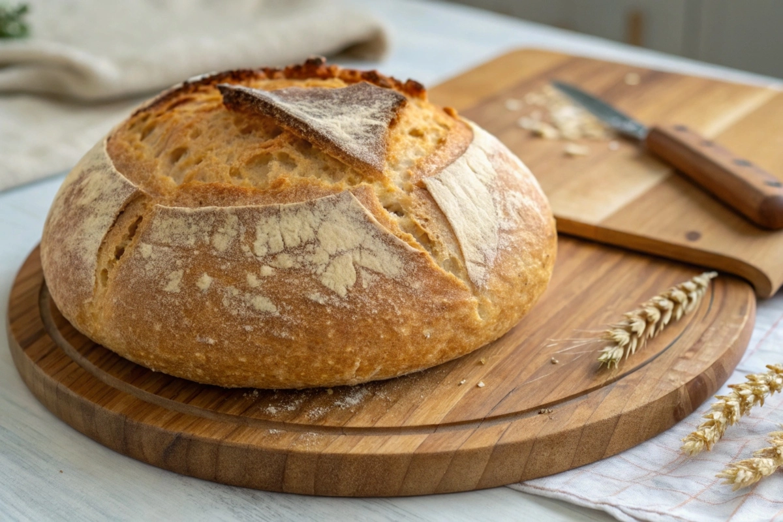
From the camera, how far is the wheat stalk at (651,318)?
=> about 59.6 centimetres
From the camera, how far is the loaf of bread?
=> about 54.2 centimetres
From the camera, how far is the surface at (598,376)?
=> about 57.0 centimetres
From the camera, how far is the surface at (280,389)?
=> about 56.0 centimetres
